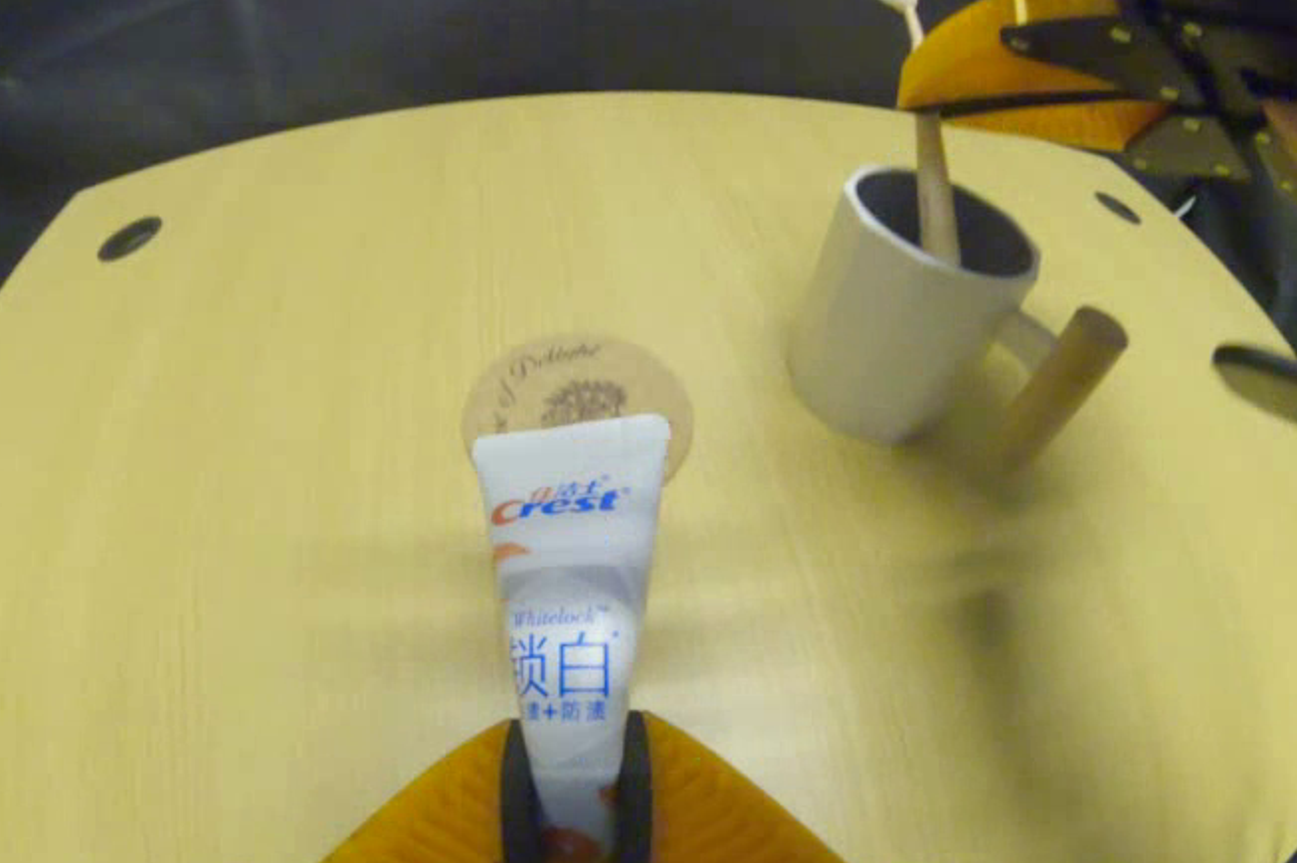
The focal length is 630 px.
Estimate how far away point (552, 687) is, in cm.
12.8
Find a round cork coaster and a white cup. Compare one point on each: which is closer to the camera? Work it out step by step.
Round cork coaster: at (567, 378), depth ≈ 28.9 cm
White cup: at (904, 313), depth ≈ 20.1 cm
Compare the depths: 20.1 < 28.9
Closer to the camera: white cup
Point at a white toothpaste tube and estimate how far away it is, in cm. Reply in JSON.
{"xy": [567, 478], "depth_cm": 14.9}
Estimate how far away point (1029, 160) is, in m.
0.44
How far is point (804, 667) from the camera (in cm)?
20.9
